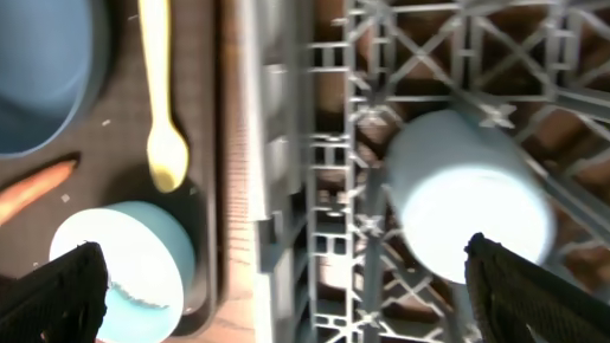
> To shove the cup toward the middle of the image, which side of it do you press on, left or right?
right
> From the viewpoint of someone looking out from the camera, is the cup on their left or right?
right
